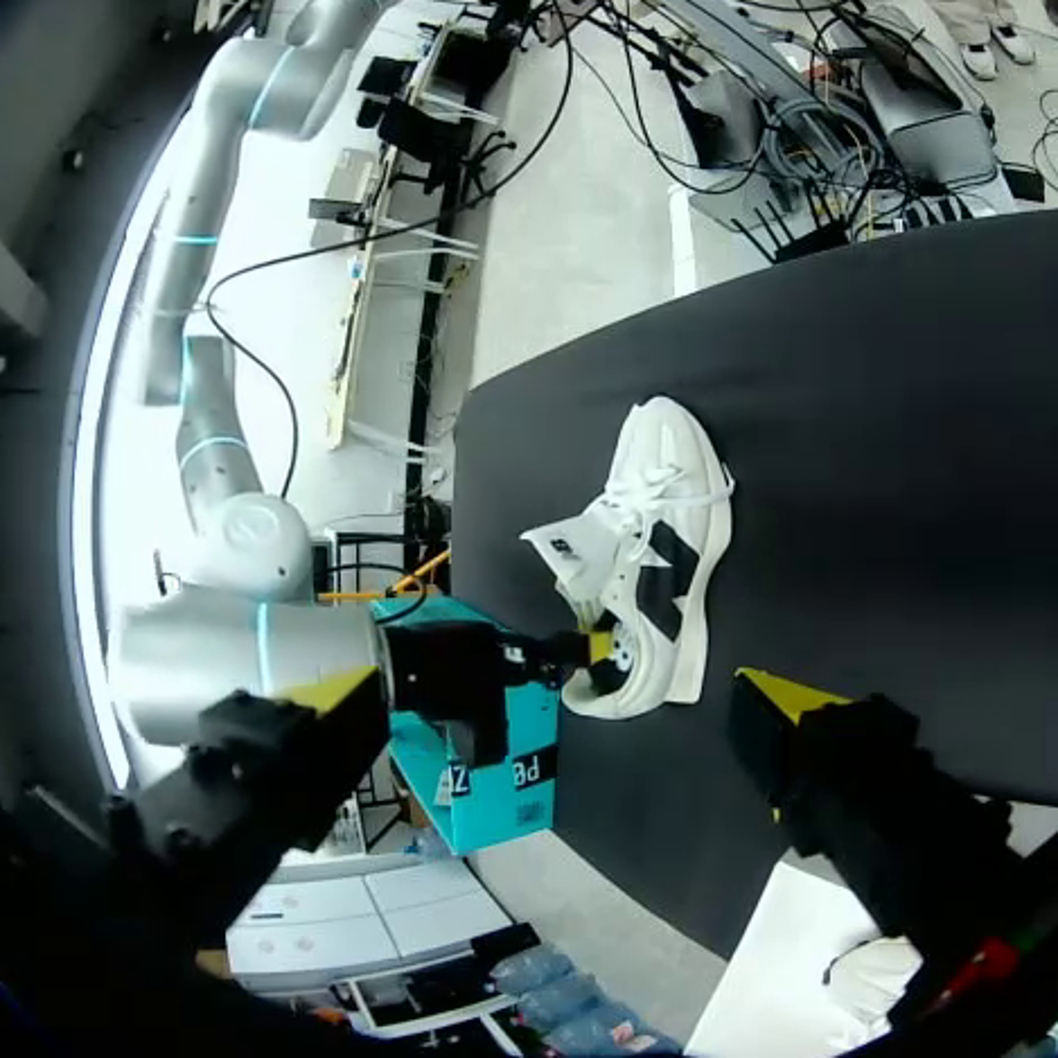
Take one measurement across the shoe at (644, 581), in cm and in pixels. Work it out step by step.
Physical size: about 23.0 cm
Endpoints: (614, 457), (674, 700)
Size in pixels = sqrt((674 - 614)^2 + (700 - 457)^2) = 250 px
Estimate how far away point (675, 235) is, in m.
1.384
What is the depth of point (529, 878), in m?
2.092
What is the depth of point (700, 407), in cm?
42.2
